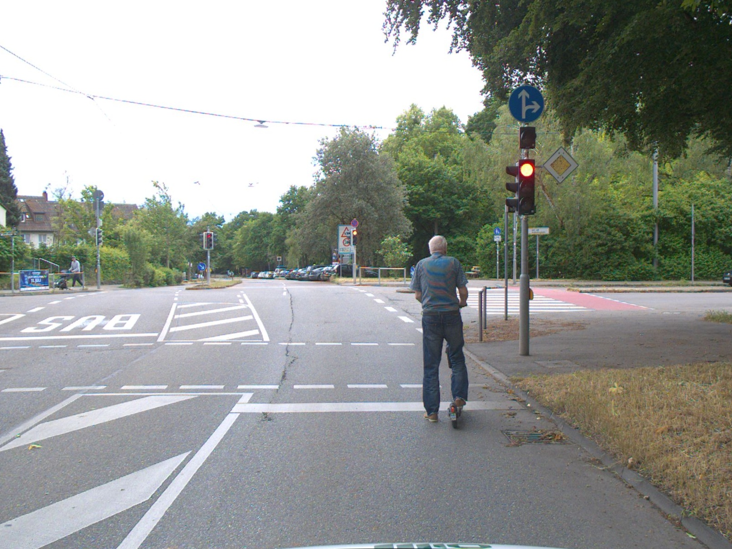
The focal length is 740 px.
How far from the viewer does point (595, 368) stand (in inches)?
402

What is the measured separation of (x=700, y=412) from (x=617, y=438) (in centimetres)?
81

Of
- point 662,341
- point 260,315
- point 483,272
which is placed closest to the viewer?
point 662,341

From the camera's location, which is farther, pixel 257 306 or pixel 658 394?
pixel 257 306

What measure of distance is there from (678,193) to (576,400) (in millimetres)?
40518

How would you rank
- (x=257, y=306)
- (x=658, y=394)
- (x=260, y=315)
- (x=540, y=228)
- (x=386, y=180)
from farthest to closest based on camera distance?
(x=386, y=180)
(x=540, y=228)
(x=257, y=306)
(x=260, y=315)
(x=658, y=394)

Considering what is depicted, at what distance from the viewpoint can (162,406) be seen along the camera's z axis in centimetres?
807

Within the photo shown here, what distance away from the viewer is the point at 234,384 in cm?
956

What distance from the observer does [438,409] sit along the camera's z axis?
7424 mm

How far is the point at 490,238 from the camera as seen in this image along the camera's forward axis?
4733 centimetres

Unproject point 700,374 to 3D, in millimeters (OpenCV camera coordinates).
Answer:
(3512, 1008, 7648)

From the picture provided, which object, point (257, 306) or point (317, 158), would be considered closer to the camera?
point (257, 306)

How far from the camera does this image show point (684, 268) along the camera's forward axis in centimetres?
4233

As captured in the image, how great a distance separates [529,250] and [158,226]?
1283 inches

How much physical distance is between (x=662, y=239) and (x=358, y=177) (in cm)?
2077

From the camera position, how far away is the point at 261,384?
965cm

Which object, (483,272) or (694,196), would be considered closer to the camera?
(694,196)

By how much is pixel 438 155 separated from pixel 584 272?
21.7m

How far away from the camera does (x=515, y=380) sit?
31.4 feet

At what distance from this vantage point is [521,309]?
77.6 feet

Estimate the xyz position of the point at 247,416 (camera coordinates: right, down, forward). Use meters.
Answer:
(-1.20, 1.37, 7.56)

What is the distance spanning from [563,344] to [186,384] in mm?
7159

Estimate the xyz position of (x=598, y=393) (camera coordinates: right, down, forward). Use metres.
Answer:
(2.29, 1.11, 7.20)
